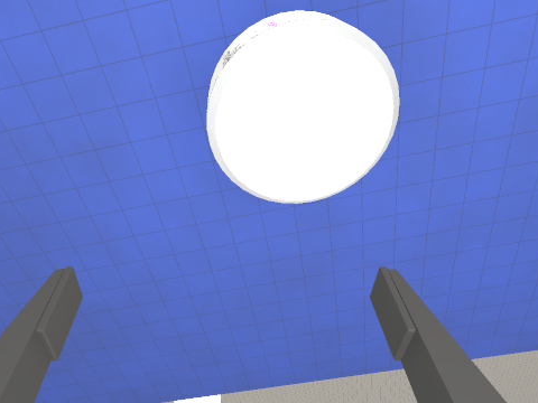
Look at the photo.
Q: Estimate the left/right move needed to align the gripper with the can. Roughly is fine. Say it as you would aloud.
A: Three centimetres right
Q: Is the point at <201, 178> on the gripper's line, within 1.4 centimetres? True or false?
A: False
Q: Can you see if the point at <413, 103> is left of the fingertips? True or false?
A: False
Q: Would moving the gripper 4 centimetres in its pointing direction leave it still before the can? True or false?
A: True
